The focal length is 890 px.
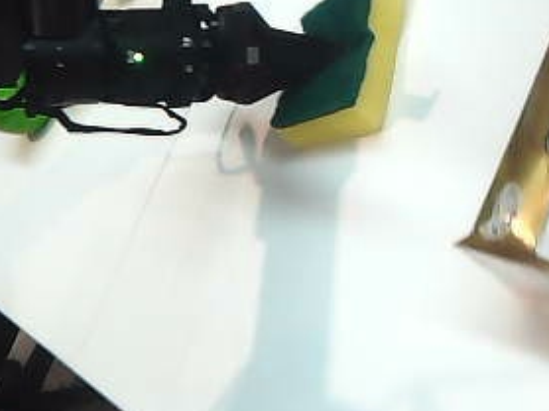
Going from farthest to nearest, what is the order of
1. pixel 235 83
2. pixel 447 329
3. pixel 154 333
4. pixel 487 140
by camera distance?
pixel 154 333
pixel 235 83
pixel 487 140
pixel 447 329

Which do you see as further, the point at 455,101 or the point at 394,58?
the point at 394,58

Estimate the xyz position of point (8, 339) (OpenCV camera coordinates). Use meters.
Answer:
(-0.578, 0.291, 1.898)

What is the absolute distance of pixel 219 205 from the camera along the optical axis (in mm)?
637

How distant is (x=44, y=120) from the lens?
90.2 cm

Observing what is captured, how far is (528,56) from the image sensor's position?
1.593 ft

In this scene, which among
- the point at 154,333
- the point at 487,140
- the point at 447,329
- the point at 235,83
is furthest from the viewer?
the point at 154,333

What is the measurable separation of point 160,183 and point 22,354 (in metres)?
1.740

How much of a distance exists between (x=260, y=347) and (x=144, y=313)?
0.453 ft

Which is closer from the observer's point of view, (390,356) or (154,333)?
(390,356)

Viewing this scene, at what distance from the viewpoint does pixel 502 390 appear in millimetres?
419

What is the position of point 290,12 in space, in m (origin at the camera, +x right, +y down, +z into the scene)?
(0.011, -0.141, 0.664)

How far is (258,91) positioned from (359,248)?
113mm

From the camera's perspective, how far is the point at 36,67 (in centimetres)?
50.2

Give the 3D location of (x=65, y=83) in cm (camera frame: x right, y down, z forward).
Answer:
(-12.1, -7.1, 51.2)

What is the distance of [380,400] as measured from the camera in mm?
465

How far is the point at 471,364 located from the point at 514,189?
0.101m

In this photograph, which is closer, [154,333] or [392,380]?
[392,380]

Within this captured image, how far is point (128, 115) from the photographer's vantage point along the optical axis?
2.604 feet

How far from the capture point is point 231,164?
64.6cm

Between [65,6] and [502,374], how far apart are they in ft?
0.991

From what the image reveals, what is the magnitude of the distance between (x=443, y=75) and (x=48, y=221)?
1.460 ft

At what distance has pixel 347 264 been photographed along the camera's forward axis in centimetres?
52.2
